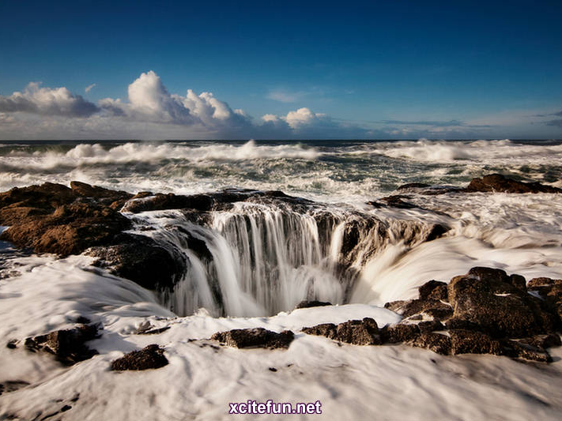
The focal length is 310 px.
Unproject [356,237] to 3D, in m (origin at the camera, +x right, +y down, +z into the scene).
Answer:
(1.78, 0.63, 7.23)

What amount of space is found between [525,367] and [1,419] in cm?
401

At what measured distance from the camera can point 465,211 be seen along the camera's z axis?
8.40 m

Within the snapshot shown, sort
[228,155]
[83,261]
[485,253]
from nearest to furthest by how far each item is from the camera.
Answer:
[83,261] < [485,253] < [228,155]

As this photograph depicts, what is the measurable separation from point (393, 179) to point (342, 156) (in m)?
13.9

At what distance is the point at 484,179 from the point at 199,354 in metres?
12.2

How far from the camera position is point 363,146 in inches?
1893

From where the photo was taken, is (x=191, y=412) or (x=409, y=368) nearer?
(x=191, y=412)

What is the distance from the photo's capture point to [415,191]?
39.1 feet

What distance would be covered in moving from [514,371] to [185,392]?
105 inches

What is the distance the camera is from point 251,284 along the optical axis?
6871 mm

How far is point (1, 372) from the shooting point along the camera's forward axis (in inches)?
101

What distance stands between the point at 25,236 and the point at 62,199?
3982 millimetres

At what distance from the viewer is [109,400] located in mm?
2279

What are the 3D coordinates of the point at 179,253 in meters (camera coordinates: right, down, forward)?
(-1.94, 0.81, 5.76)

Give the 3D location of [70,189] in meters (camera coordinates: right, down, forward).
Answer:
(-6.93, -0.70, 9.91)

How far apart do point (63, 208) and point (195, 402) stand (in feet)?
18.1

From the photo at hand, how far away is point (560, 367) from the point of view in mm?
2592

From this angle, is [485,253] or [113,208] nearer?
[485,253]

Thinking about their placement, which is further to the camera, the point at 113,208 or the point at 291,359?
the point at 113,208

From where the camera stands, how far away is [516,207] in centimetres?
884

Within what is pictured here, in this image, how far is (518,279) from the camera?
373 centimetres

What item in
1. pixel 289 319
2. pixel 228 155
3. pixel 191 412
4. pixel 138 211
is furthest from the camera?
pixel 228 155
